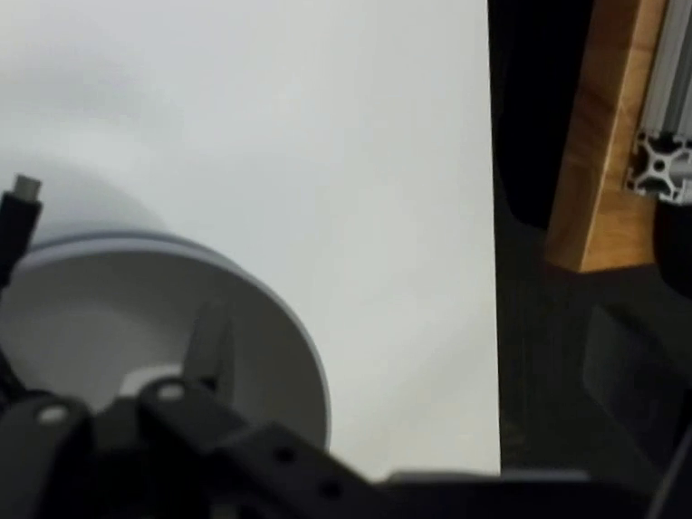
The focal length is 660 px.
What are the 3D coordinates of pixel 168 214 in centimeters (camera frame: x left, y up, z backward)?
(8.0, 2.0, -29.2)

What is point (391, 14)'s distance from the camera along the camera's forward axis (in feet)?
1.076

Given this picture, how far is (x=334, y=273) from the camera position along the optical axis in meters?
0.355

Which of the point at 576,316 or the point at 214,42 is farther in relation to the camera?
the point at 576,316

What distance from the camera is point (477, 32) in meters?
0.362

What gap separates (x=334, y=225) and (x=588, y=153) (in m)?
0.173

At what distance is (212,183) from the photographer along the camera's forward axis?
29.9 cm

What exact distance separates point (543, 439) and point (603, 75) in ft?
5.037

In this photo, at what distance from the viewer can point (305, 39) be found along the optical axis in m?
0.305

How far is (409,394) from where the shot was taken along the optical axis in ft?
1.376

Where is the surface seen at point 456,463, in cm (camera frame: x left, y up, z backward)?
(-7.5, -14.0, -46.7)

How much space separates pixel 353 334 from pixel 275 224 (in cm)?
8.8

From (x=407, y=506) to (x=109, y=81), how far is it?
0.230 meters

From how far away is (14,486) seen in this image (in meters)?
0.087

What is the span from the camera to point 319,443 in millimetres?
265

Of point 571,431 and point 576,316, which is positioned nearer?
point 576,316

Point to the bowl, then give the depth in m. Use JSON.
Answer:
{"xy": [119, 244], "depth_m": 0.203}

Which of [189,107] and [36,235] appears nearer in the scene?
[36,235]
